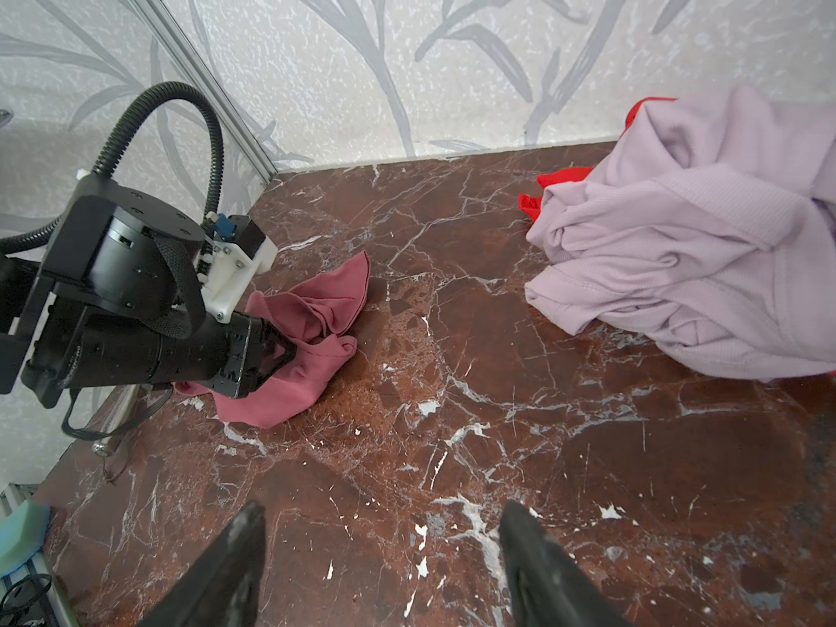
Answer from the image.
Relative to where the hand is now, is the lilac cloth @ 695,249 left or right? right
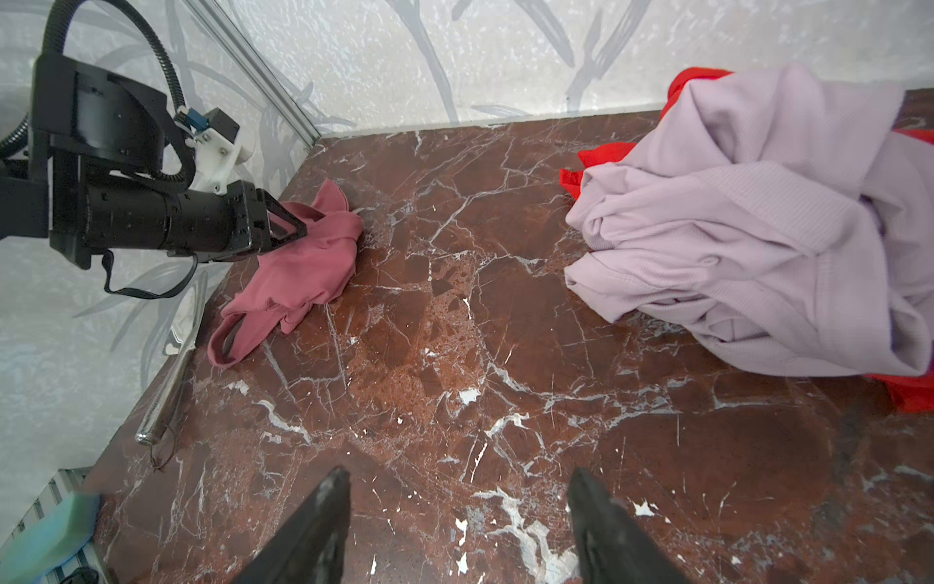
Relative to where the hand is now, is the lilac cloth @ 737,238 left or right? right
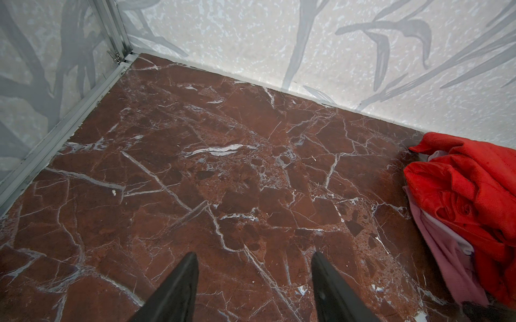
Relative to where the hand is now, is the lilac cloth @ 454,262 left or right? right
